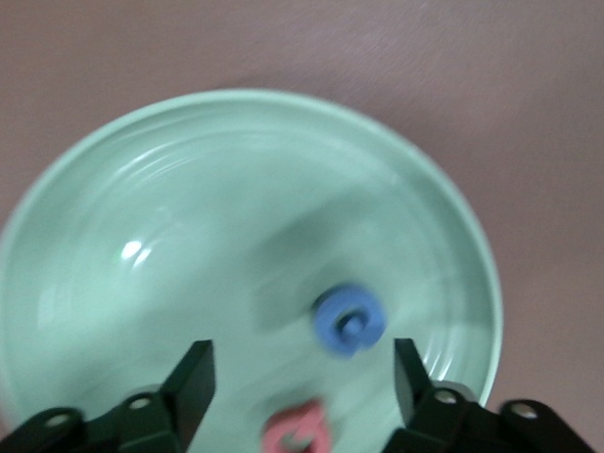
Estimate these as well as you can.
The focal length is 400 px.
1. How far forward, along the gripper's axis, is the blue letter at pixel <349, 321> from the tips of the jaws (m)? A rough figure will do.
Approx. 0.01 m.
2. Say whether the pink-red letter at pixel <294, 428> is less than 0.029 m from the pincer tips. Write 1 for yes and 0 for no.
0
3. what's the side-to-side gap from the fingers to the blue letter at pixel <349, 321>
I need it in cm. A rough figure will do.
Just about 2 cm to the right.
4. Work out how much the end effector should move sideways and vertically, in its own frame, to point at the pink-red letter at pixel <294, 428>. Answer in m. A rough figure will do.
Shift 0.01 m to the left and 0.05 m down.
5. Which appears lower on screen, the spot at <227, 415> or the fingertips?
The spot at <227, 415> is lower in the 2D image.
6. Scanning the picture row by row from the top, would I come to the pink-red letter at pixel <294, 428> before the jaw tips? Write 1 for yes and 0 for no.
0.
